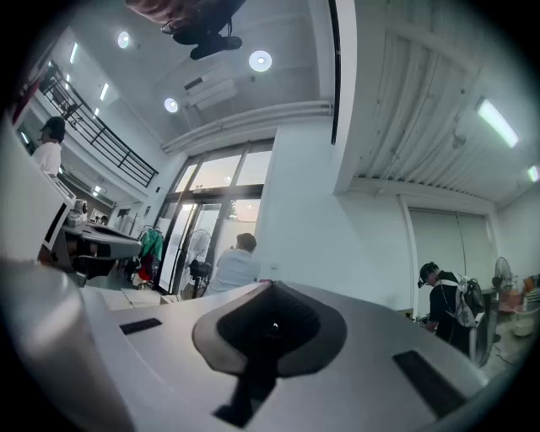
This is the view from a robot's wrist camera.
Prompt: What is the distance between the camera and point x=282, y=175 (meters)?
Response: 2.283 m

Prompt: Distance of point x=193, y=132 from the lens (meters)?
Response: 3.497 m

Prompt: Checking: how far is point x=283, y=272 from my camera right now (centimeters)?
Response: 161.9 cm

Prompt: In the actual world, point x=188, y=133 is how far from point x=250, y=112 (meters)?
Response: 2.467 m

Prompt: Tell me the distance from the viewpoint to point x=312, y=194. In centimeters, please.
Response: 198.5 cm

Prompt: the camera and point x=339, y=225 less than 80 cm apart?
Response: no

